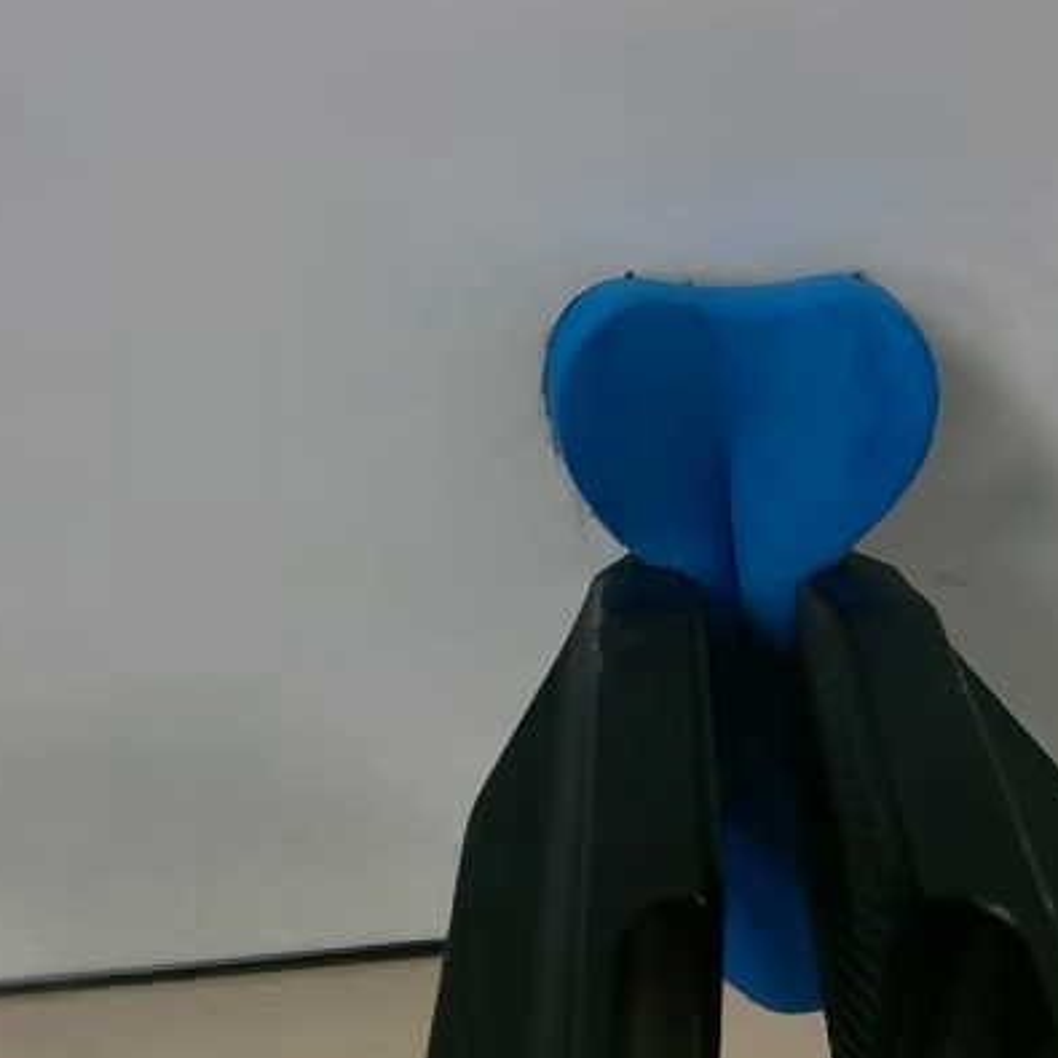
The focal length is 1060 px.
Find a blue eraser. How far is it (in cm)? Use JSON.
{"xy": [740, 424], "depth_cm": 8.5}
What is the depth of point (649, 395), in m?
0.084
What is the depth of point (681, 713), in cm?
6.9
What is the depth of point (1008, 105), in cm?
8.9
